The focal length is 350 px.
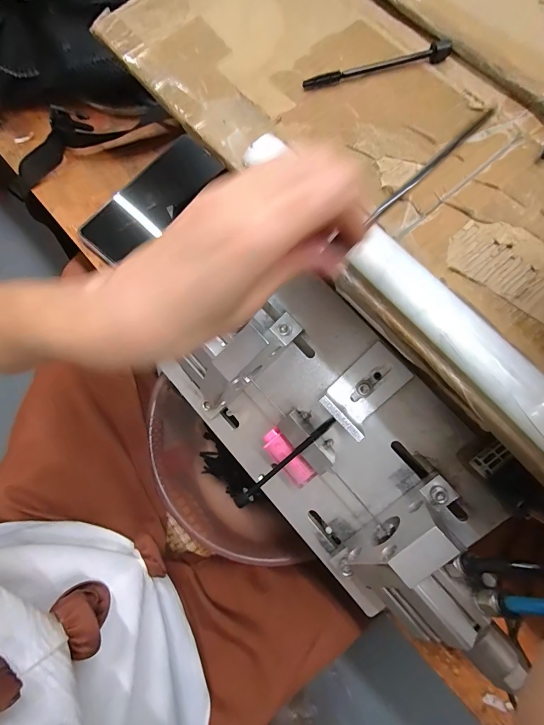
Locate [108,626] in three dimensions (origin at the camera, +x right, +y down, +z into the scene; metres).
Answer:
(-0.143, 0.232, 0.303)

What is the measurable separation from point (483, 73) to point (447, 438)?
25.3 centimetres

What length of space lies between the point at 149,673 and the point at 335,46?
52.6 centimetres

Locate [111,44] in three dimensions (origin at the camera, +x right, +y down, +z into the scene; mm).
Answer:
(-119, -236, 257)

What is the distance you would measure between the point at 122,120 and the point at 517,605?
1.823 feet

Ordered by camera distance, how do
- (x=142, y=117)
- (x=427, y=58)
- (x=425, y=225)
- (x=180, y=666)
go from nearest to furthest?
(x=425, y=225) < (x=427, y=58) < (x=180, y=666) < (x=142, y=117)

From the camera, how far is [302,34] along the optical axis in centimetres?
24.5

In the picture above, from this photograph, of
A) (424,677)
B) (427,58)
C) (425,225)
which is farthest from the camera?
(424,677)

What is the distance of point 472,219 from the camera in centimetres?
20.8

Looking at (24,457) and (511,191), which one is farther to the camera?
(24,457)

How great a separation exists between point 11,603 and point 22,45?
508 mm

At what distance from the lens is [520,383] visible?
171 mm

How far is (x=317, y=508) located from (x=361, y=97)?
0.303m

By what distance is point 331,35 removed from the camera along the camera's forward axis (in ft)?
0.800

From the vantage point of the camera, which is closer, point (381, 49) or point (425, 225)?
point (425, 225)

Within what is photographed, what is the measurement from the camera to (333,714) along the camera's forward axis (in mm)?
623

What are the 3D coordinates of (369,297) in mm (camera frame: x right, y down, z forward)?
(57, -38, 201)

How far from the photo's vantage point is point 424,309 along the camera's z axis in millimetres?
183

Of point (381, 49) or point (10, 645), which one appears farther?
point (381, 49)

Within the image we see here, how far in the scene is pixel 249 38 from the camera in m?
0.249

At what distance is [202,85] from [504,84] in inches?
7.99

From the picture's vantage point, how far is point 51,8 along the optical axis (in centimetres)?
33.5

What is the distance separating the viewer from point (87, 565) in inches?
12.80
